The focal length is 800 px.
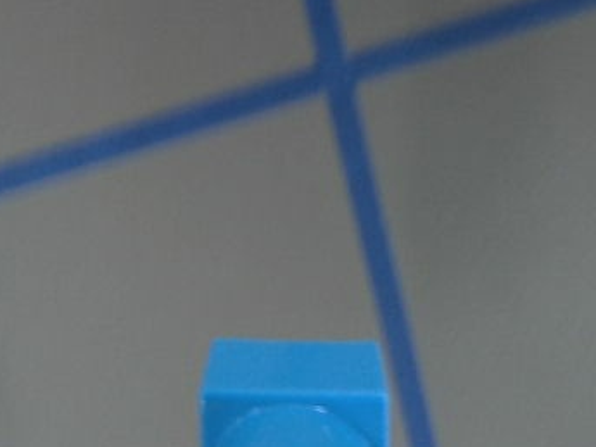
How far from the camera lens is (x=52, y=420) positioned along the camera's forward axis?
1.001 feet

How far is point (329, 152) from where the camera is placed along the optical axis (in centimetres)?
29.9

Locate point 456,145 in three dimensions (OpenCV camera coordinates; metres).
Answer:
(0.059, -0.029, 0.303)

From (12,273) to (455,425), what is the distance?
0.593ft

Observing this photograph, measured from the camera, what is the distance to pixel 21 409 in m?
0.302

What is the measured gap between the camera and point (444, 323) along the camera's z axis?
0.318 m

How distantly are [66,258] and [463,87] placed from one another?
159 millimetres

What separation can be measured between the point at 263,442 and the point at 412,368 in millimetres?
185

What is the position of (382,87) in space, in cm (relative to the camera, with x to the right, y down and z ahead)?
(3.1, -5.0, 29.5)

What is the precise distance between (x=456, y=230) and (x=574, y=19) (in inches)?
3.47

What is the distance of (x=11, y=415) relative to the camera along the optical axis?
0.990 ft

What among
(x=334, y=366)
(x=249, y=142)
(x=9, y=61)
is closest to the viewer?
(x=334, y=366)

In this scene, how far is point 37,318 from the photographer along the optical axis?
0.969ft

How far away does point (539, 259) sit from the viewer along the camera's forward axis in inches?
12.48

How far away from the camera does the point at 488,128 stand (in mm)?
303

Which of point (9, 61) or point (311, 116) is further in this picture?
point (311, 116)

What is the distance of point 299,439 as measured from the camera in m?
0.143

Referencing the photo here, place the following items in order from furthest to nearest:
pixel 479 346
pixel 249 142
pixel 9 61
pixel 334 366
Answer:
pixel 479 346 > pixel 249 142 > pixel 9 61 > pixel 334 366

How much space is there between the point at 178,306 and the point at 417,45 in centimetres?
13.1

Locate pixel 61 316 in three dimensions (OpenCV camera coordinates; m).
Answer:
(-0.088, 0.035, 0.297)

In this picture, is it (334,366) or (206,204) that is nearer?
(334,366)

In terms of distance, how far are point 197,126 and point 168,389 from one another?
10.2cm

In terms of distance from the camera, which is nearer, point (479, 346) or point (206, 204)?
point (206, 204)
